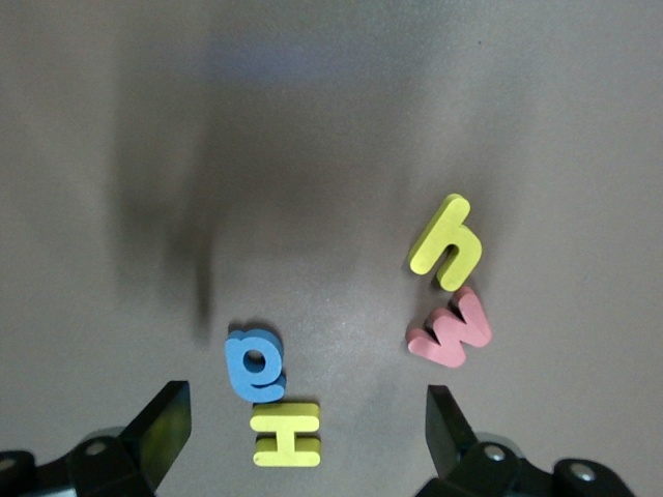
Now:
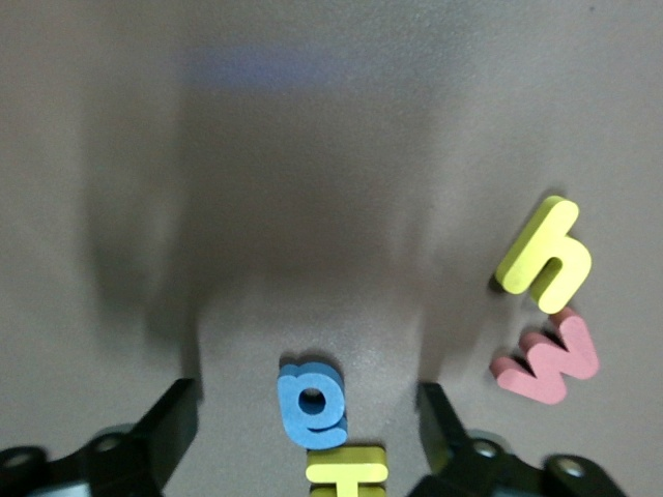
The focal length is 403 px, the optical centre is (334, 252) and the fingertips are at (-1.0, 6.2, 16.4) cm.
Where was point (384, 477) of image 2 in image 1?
[316, 428]
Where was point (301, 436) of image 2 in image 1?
[246, 391]
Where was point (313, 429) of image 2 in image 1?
[255, 385]
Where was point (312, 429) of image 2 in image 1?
[254, 385]
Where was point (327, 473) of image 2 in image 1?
[268, 423]
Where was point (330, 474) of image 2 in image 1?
[271, 424]
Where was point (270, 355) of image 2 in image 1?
[221, 322]
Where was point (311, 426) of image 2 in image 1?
[253, 382]
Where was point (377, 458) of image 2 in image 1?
[312, 412]
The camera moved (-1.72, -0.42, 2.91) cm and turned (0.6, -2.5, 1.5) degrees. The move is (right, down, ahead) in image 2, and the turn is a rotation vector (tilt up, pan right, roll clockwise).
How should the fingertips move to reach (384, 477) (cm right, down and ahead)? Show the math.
Match in image 1: (316, 428)
Lens distortion: small
Corrected for the turn = (316, 428) rotated by (-0.6, 2.5, -1.5) degrees = (338, 433)
Disparity in x = 338 - 384 = -46 px
Pixels from centre = 338 - 334 = 4 px
Depth = (focal length * move right - pixels from centre * move ahead) / disparity = (403 * (-1.72) - 4 * 2.91) / (-46) = (-693.16 - 11.64) / (-46) = -704.8 / (-46) = 15.3 cm
Right of the camera = (x - centre x) * depth / focal length = (384 - 334) * 15.3 / 403 = 1.9 cm
Down from the camera = (y - centre y) * depth / focal length = (477 - 252) * 15.3 / 403 = 8.5 cm
Offset = (right, down, depth) - fingertips = (1.9, 8.5, 15.3) - (-1.0, 6.2, 16.4) = (2.9, 2.3, -1.1) cm
Is that point where the fingertips would close? no
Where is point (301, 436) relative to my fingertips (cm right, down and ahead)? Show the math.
Match in image 1: (246, 391)
Lens distortion: small
Corrected for the turn = (246, 391) rotated by (-0.6, 2.5, -1.5) degrees = (268, 397)
Disparity in y = 397 - 436 = -39 px
Pixels from centre = 397 - 252 = 145 px
Depth = (focal length * move down - pixels from centre * move ahead) / disparity = (403 * (-0.42) - 145 * 2.91) / (-39) = (-169.26 - 421.95) / (-39) = -591.21 / (-39) = 15.2 cm
Right of the camera = (x - centre x) * depth / focal length = (301 - 334) * 15.2 / 403 = -1.2 cm
Down from the camera = (y - centre y) * depth / focal length = (436 - 252) * 15.2 / 403 = 6.9 cm
Offset = (right, down, depth) - fingertips = (-1.2, 6.9, 15.2) - (-1.0, 6.2, 16.4) = (-0.2, 0.7, -1.2) cm
Is that point where the fingertips would close? yes
